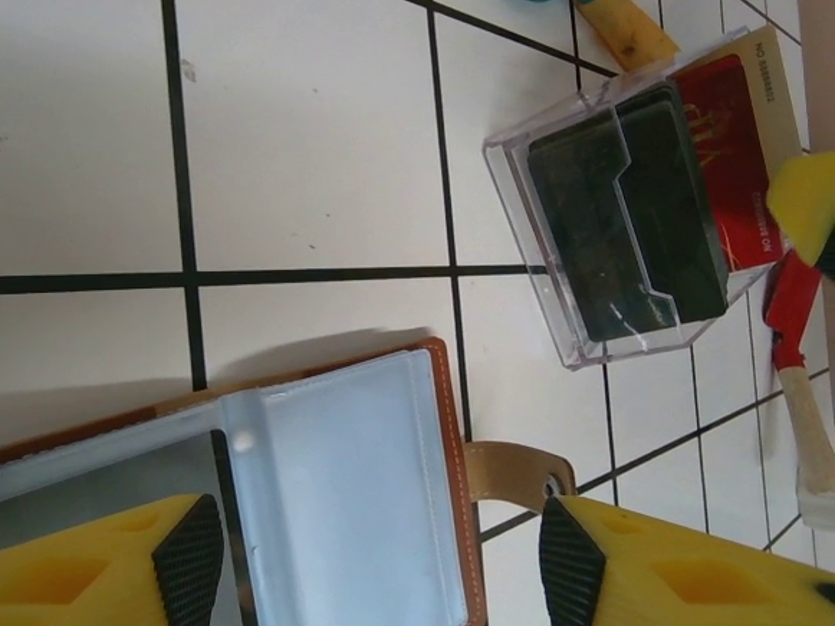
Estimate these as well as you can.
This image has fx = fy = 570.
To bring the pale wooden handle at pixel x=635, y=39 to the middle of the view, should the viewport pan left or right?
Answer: right
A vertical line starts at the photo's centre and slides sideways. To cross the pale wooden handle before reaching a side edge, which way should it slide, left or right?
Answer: right
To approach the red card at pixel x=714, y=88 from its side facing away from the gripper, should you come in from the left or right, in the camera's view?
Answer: right
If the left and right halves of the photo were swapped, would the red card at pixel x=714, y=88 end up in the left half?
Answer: yes
